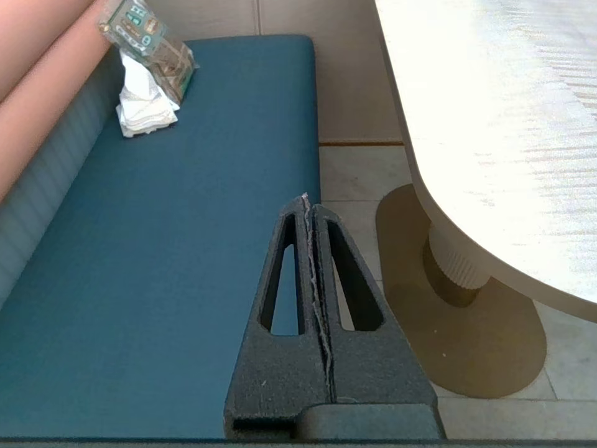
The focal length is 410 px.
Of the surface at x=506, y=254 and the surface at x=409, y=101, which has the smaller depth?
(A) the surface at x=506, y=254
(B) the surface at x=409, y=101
(A) the surface at x=506, y=254
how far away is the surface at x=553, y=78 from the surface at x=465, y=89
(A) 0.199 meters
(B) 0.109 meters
(B) 0.109 meters
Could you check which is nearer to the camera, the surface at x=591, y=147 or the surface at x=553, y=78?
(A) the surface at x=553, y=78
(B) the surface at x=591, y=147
(B) the surface at x=591, y=147
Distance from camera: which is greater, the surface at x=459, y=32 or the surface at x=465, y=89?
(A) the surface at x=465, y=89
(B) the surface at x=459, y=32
(B) the surface at x=459, y=32
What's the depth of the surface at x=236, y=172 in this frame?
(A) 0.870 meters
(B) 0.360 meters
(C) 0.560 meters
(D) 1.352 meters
(A) 0.870 meters
